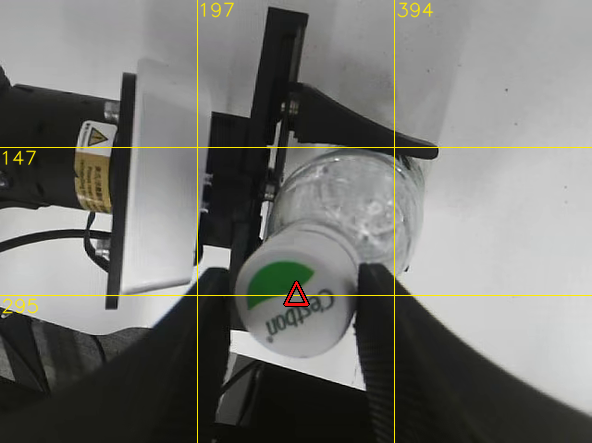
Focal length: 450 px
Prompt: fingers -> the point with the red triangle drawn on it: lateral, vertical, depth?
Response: 0.1cm to the right, 0.0cm up and 0.2cm forward.

